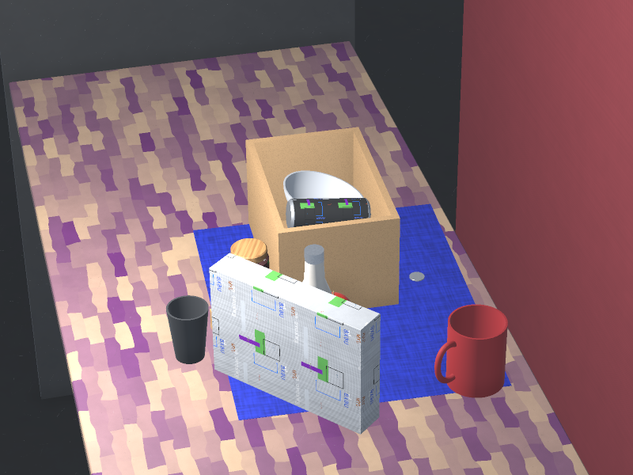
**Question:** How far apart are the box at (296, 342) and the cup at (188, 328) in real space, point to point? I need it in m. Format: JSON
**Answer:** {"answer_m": 0.2}

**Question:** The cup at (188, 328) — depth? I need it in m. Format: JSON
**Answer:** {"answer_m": 2.9}

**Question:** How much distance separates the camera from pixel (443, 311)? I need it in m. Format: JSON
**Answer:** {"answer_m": 3.1}

